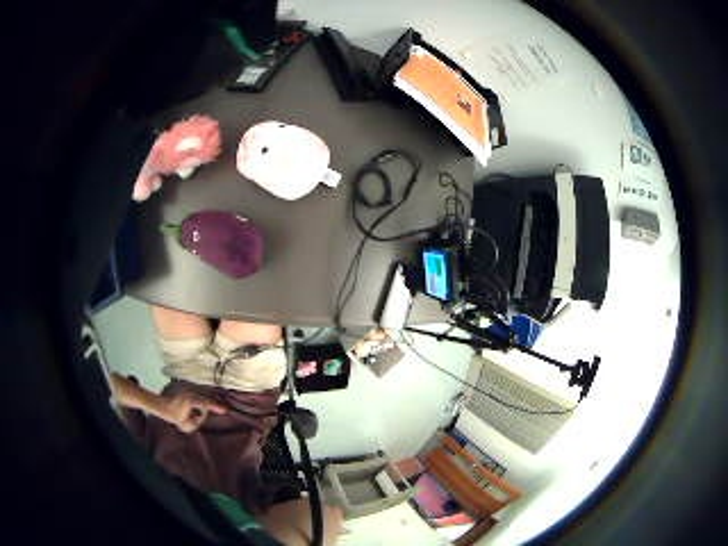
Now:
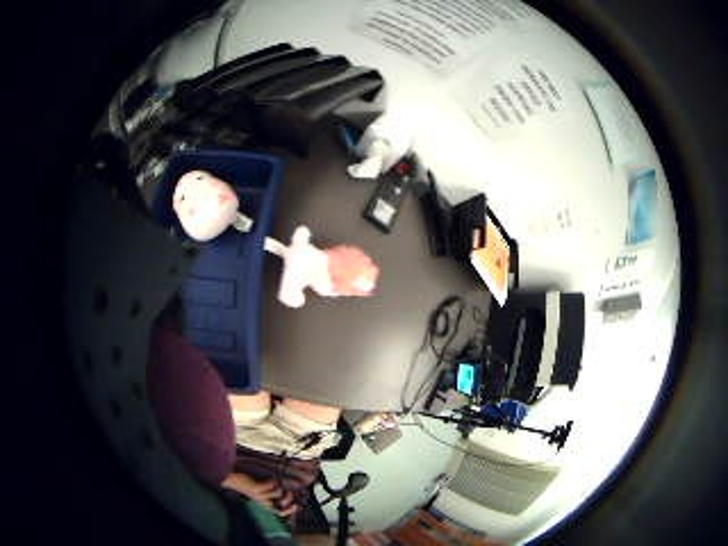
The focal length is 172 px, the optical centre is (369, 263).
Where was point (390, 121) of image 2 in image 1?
out of view
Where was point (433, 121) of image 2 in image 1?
out of view
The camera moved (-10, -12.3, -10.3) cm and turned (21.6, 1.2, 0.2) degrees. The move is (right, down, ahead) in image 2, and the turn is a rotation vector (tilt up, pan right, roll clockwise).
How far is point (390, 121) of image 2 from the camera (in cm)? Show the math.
In image 1: out of view, so can't triangulate
Estimated depth ~ 36.3 cm
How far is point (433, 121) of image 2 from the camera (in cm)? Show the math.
In image 1: out of view, so can't triangulate
Estimated depth ~ 38.2 cm
